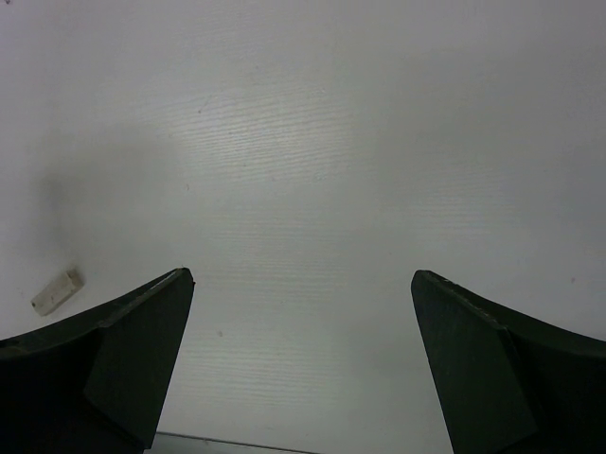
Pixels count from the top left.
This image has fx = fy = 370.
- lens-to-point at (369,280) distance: 28.8 centimetres
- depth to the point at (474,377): 9.4 centimetres
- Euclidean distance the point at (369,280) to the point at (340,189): 7.4 centimetres
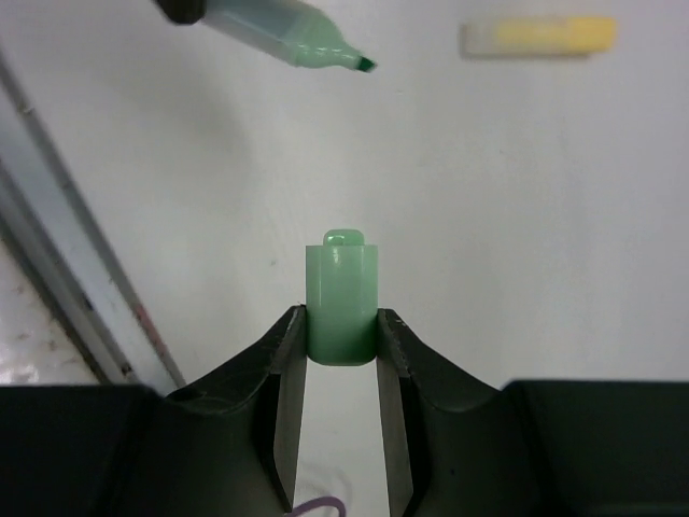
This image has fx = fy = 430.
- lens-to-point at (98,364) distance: 29.7 centimetres
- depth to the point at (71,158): 25.1 centimetres
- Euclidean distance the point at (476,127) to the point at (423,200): 6.6 centimetres
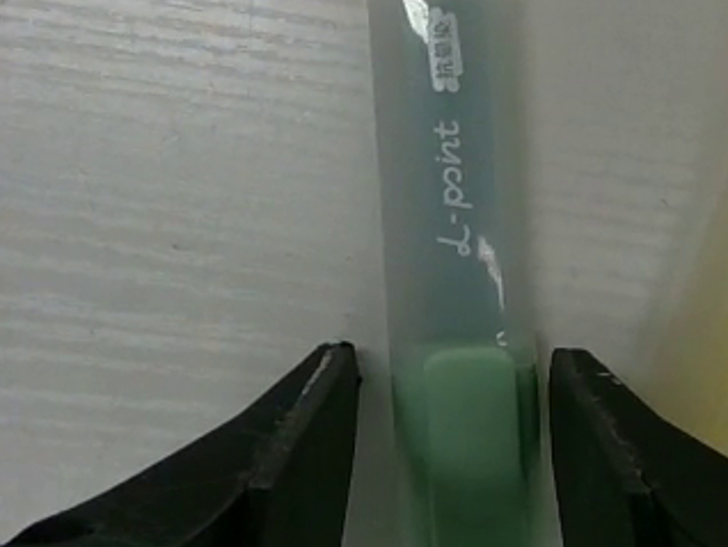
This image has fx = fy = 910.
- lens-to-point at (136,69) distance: 15.0 centimetres
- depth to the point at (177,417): 15.3 centimetres
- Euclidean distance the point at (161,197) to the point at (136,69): 2.1 centimetres
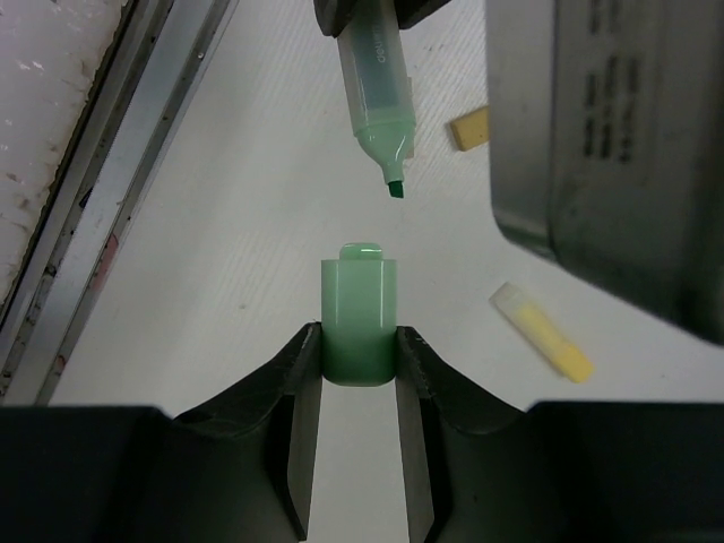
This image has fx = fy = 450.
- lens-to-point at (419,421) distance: 7.0 centimetres
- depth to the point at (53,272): 32.4 centimetres
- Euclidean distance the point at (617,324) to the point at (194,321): 36.2 centimetres
